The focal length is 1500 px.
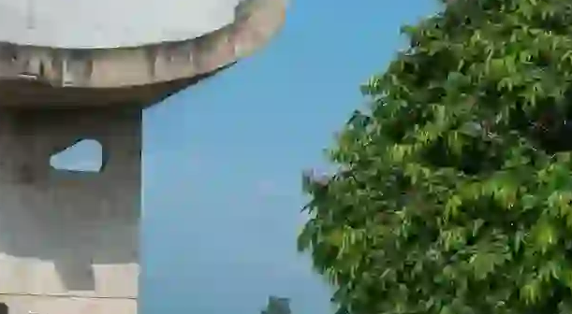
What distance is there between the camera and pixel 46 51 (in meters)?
24.9

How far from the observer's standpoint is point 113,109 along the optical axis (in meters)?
27.6

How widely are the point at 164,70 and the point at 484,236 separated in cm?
1582

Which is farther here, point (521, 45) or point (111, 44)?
point (111, 44)

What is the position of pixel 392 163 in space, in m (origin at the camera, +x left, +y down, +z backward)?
(-0.80, 0.05, -11.19)

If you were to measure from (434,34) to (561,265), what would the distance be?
277 cm

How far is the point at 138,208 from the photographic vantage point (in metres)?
27.8

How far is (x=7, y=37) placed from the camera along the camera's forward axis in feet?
86.0

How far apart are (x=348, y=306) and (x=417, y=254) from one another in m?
1.14

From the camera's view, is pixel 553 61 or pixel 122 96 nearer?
pixel 553 61

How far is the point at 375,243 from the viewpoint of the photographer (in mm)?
11102

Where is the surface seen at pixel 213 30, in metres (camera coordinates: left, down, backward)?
(1.27, -2.23, -26.56)

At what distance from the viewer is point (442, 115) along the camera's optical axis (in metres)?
10.8

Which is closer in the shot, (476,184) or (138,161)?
(476,184)

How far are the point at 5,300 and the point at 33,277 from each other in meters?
0.64

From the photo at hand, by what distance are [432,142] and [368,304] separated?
1332 mm

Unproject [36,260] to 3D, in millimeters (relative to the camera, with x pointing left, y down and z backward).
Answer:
(4459, 1855, -26995)

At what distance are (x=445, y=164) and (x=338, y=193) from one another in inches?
42.9

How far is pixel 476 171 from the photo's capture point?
10.9 metres

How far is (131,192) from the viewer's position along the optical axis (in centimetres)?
2779

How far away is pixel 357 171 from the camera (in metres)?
11.8
